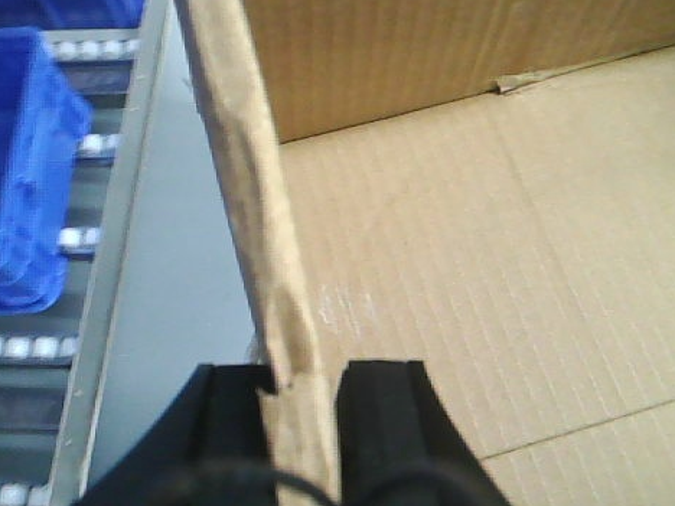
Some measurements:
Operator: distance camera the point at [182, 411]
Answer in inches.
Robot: Approximately 3.9 inches.
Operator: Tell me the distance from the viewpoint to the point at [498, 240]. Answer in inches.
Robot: 12.1 inches or so.
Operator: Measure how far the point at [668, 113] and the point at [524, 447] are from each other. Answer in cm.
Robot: Around 16.7 centimetres, point to point.
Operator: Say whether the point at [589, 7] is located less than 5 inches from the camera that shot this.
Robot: No.
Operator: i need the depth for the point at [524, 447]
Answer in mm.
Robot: 289 millimetres, roughly.
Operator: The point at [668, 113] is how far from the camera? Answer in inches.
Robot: Estimated at 13.2 inches.
